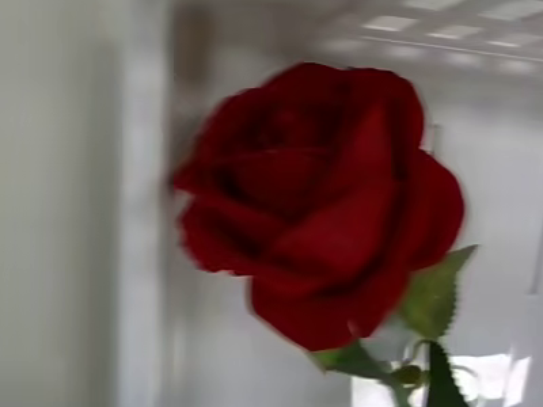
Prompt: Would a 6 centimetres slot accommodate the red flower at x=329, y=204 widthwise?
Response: nope

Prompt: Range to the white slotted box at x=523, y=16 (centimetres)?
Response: roughly 16.5 centimetres

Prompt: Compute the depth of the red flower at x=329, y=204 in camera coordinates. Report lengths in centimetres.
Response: roughly 14.7 centimetres

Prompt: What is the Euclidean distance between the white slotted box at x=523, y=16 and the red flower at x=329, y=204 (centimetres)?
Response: roughly 8.5 centimetres

